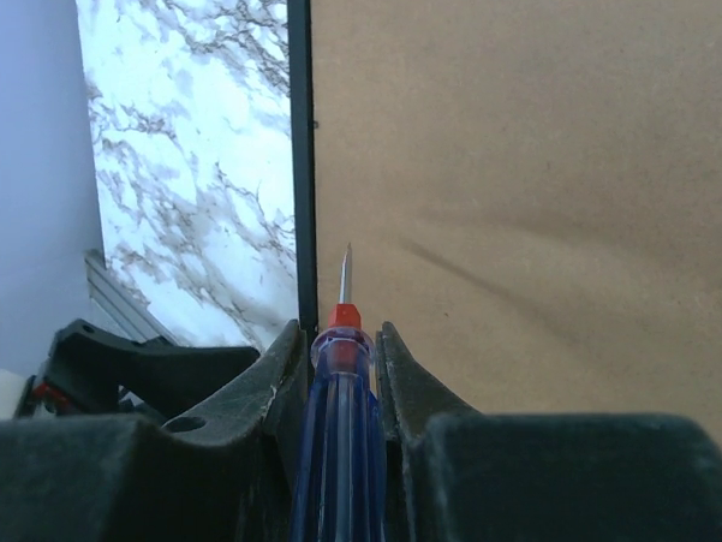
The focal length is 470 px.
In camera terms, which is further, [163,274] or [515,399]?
[163,274]

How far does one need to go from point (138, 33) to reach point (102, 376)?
288 millimetres

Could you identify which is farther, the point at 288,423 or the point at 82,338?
the point at 82,338

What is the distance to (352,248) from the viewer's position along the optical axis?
0.928ft

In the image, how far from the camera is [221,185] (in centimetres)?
37.8

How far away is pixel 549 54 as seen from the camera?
0.595 feet

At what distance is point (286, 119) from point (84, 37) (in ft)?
1.037

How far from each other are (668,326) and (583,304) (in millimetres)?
32

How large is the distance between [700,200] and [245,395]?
16.6 centimetres

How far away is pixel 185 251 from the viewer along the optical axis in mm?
449

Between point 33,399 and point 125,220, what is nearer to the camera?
point 33,399

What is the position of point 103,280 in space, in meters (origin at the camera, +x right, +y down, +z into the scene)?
(-0.344, 0.013, 0.632)

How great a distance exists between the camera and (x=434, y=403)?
0.083 meters

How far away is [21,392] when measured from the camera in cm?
25.0

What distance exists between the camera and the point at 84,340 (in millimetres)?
297

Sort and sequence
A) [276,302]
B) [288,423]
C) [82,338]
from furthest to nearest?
[276,302] > [82,338] > [288,423]

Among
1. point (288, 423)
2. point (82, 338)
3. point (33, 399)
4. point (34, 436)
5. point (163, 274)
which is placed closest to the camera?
point (34, 436)

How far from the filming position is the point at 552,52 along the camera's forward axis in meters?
0.181

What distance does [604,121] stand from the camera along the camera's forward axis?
0.175 metres

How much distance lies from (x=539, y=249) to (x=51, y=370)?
0.882 feet

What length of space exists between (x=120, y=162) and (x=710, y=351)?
0.522 m

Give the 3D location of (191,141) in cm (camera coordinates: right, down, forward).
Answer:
(-14.0, -10.7, 38.9)

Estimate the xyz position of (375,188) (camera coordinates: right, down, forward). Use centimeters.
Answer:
(0.8, -4.6, 25.9)
